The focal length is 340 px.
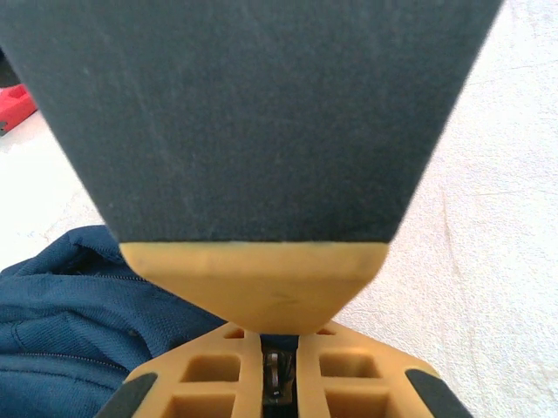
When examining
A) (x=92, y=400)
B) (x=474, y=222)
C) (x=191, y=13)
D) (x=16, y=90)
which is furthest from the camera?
(x=16, y=90)

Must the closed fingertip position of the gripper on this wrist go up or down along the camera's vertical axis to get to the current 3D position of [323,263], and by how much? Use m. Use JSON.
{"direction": "up", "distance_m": 0.027}

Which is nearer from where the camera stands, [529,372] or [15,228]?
[529,372]

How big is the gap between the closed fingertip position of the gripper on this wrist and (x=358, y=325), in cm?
5.9

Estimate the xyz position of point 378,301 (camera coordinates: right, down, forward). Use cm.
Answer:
(4.3, 3.9, 14.1)

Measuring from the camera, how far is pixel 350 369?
73 millimetres

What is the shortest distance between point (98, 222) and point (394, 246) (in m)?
0.20

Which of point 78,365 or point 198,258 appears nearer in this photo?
point 198,258

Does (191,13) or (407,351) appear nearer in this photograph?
(191,13)

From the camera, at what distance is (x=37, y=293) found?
128mm

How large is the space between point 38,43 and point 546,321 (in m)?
0.15

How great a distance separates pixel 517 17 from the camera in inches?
6.49

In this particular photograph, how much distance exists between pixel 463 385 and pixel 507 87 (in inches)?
5.06

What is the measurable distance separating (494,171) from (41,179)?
34.1 cm

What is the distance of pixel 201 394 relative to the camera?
0.06 metres

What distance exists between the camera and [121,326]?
0.11 metres

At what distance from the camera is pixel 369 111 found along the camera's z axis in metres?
0.03

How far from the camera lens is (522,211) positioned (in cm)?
13.1

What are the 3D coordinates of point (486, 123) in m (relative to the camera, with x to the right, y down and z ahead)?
(0.094, -0.038, 0.151)

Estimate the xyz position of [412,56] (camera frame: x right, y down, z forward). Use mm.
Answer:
(13, -14, 32)

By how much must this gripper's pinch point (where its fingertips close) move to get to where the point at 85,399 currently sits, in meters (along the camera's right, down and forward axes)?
(-0.063, 0.029, 0.016)

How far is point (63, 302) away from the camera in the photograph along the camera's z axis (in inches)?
4.76

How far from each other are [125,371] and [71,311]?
3.1 cm

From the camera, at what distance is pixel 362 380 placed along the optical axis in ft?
0.20

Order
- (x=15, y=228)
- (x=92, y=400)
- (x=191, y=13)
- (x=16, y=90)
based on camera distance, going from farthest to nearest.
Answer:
(x=16, y=90)
(x=15, y=228)
(x=92, y=400)
(x=191, y=13)

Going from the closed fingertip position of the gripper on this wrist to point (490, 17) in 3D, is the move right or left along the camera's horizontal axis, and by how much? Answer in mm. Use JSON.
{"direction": "right", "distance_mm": 19}

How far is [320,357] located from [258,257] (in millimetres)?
39
